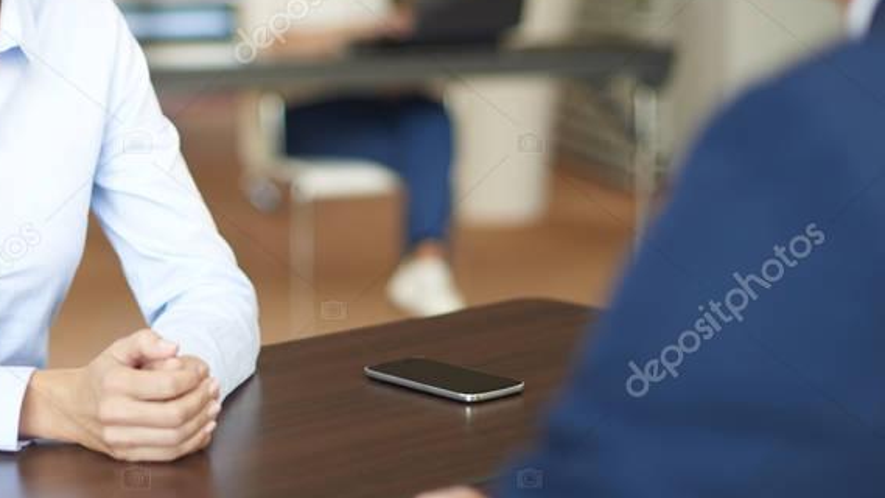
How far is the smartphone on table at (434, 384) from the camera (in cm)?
155.4
